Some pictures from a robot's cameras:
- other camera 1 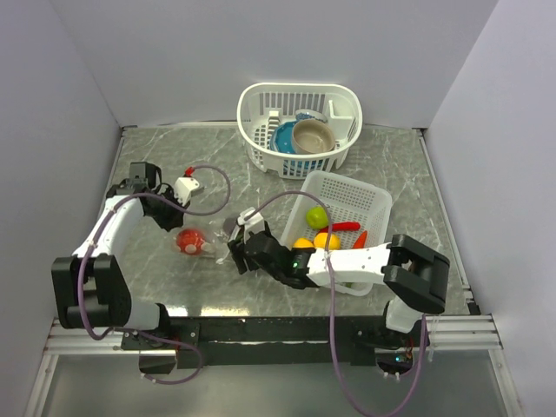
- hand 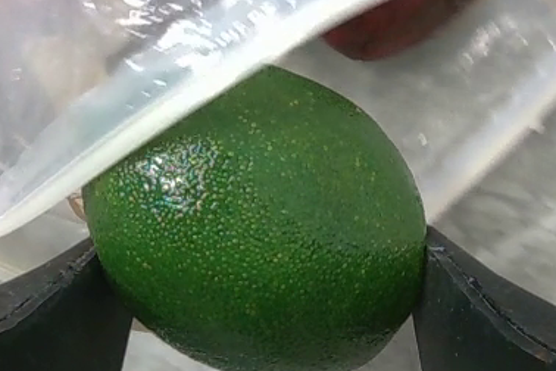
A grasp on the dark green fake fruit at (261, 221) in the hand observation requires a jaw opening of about 6 cm.
